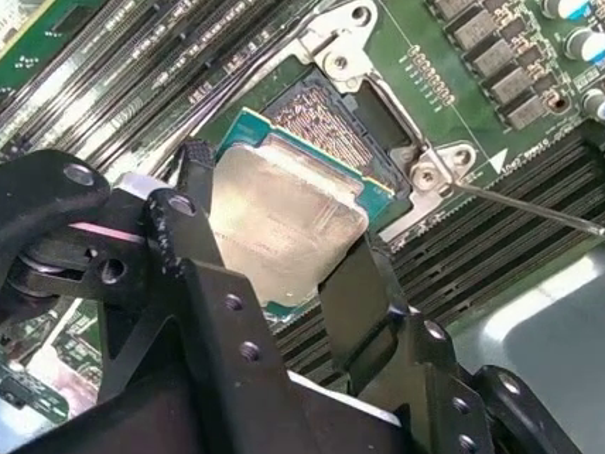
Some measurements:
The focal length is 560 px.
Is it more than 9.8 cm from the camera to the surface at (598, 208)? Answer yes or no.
Yes
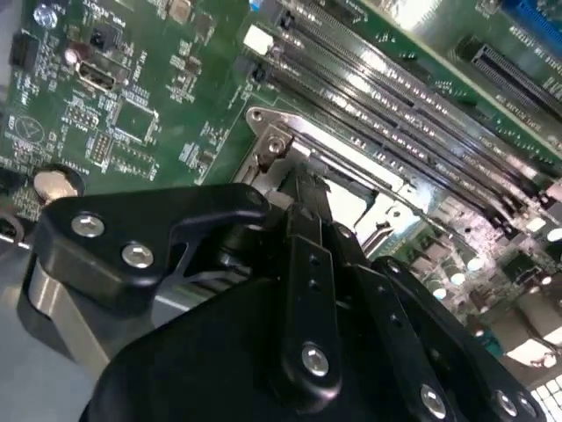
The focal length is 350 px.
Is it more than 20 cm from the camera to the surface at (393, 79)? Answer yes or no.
No
